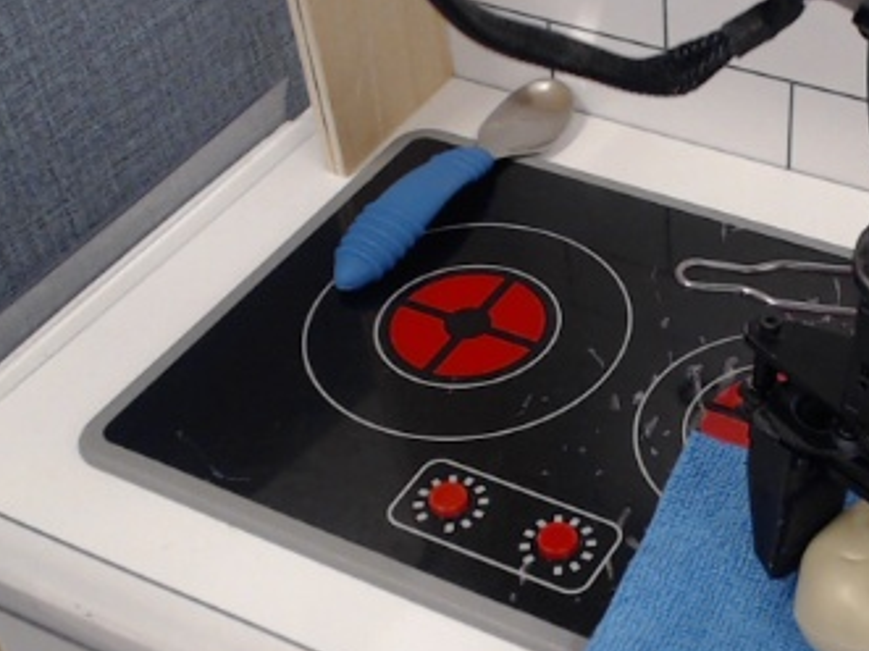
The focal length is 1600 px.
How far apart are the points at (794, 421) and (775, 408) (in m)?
0.006
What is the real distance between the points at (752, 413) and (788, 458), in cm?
1.5
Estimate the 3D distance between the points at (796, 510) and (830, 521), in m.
0.021
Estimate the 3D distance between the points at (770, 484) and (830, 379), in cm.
3.5
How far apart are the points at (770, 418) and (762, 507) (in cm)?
2.9
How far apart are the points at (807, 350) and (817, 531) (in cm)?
6.1
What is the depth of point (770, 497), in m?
0.409
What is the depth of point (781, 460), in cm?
39.8
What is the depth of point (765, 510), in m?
0.413
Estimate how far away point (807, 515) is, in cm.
42.2
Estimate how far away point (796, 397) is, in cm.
39.7
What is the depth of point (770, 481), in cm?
40.5
